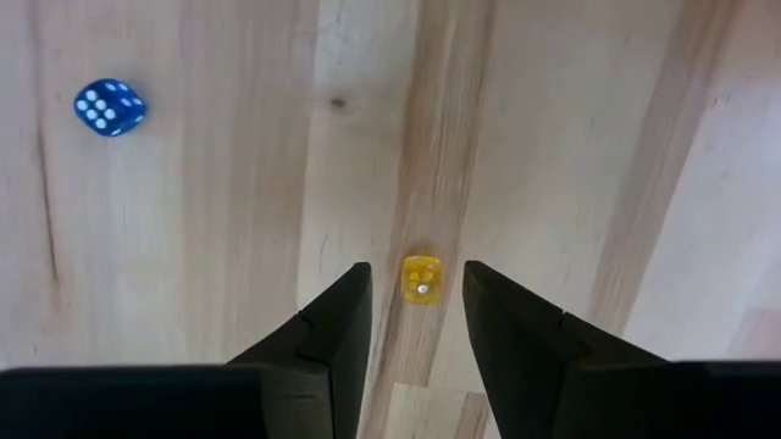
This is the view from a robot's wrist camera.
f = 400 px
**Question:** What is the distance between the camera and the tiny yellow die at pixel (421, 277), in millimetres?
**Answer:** I'd say 148mm.

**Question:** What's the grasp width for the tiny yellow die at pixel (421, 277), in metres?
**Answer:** My estimate is 0.015m.

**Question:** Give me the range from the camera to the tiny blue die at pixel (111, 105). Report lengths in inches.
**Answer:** 4.9in, roughly.

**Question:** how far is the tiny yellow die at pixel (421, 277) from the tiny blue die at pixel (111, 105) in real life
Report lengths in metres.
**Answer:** Somewhere around 0.116m.

